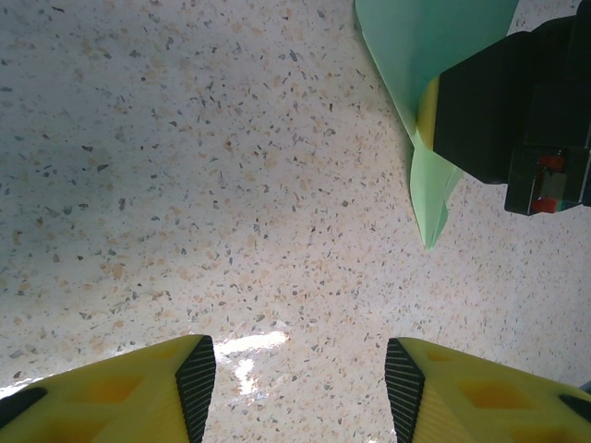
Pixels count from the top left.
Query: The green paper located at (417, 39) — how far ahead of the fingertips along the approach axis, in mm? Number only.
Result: 160
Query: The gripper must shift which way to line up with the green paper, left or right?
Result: right
